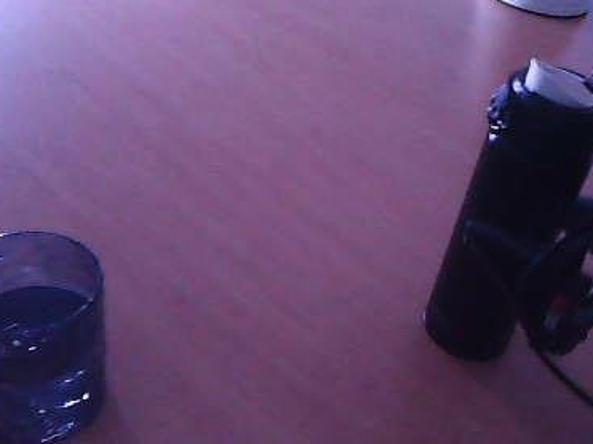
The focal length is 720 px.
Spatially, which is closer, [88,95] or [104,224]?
[104,224]

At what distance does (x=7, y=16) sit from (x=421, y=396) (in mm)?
628

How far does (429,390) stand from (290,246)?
6.58 inches

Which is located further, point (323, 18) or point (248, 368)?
point (323, 18)

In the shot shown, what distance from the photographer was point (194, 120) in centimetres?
71.2

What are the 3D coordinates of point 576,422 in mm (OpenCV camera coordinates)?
(190, 137, 482)

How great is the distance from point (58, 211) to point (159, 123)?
153 mm

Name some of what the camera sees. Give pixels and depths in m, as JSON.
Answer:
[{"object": "black thermos cup", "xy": [515, 218], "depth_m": 0.433}]

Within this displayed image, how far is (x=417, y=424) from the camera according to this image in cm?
46.8

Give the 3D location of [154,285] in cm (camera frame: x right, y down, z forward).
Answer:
(-10.3, 4.6, 53.8)

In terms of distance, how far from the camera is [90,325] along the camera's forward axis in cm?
39.1

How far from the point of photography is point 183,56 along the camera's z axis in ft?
2.658

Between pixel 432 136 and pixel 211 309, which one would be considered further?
pixel 432 136

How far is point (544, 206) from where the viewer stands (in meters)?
0.424

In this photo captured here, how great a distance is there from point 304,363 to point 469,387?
0.115 meters

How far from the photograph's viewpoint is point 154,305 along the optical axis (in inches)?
20.56

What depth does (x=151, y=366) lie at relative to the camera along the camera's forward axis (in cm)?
48.2

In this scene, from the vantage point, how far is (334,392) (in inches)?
18.92
